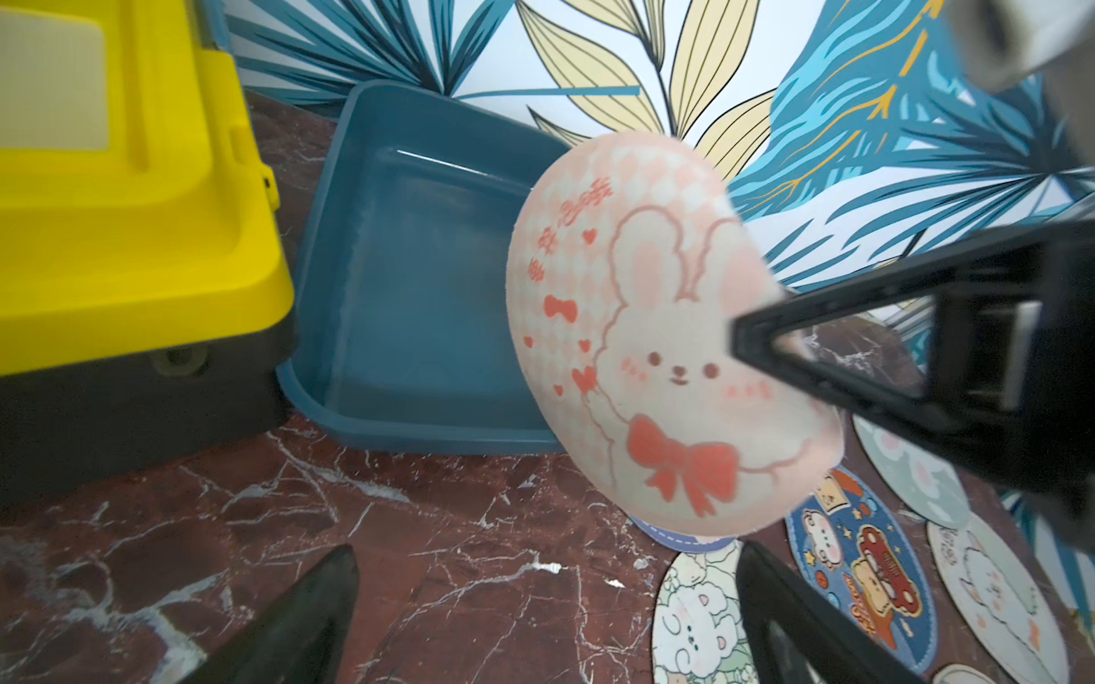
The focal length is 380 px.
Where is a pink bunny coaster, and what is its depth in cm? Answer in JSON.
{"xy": [636, 267], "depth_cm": 16.6}
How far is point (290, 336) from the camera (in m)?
0.17
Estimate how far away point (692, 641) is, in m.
0.28
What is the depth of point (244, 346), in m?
0.15
